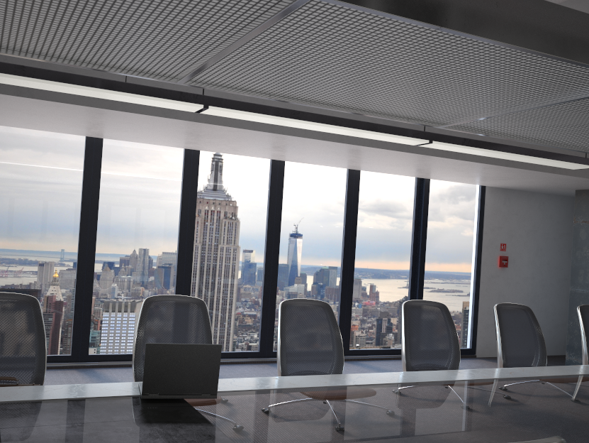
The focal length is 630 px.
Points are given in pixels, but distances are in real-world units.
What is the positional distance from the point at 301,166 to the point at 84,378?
3727mm

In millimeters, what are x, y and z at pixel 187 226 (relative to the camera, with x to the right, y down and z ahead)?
(-1282, 64, 7481)

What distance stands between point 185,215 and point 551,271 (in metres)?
6.10

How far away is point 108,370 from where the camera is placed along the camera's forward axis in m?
6.81

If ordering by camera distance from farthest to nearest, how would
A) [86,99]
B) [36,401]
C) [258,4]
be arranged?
[86,99]
[36,401]
[258,4]

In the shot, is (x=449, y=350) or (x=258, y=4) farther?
(x=449, y=350)

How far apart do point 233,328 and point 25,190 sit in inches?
115

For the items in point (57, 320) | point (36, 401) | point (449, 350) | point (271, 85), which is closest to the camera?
point (36, 401)

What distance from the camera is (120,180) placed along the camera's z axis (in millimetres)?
7125

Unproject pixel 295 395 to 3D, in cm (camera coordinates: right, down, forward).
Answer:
(1, 91, 329)

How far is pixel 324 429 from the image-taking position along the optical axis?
273cm

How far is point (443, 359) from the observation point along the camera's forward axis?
15.5 feet

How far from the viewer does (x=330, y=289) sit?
27.6 feet

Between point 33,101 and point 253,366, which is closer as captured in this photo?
point 33,101

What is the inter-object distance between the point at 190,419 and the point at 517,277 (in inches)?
320

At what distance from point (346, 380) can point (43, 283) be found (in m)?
4.30

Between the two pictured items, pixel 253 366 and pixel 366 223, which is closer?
pixel 253 366

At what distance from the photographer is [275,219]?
316 inches

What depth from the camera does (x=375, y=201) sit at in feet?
28.7

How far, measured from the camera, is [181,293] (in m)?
7.44

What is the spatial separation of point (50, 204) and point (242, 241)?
2.32 meters

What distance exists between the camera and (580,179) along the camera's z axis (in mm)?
7982

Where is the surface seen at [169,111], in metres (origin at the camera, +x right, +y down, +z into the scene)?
(-1.08, -0.94, 5.40)
